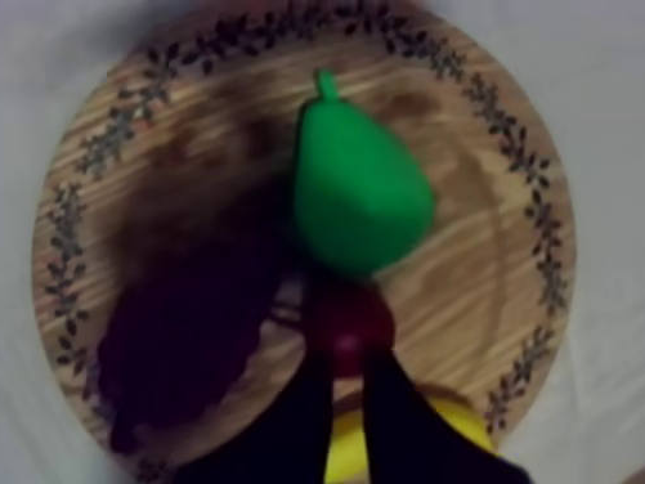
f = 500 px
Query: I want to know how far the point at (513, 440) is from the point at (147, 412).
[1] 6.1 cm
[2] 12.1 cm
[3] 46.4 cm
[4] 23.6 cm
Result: 4
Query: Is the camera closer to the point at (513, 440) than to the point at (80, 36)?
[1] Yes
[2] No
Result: 2
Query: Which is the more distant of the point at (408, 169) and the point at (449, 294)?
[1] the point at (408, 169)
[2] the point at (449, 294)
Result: 2
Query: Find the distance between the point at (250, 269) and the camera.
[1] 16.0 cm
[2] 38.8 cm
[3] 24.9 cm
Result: 3
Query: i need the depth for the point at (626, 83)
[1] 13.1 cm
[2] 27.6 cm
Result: 2
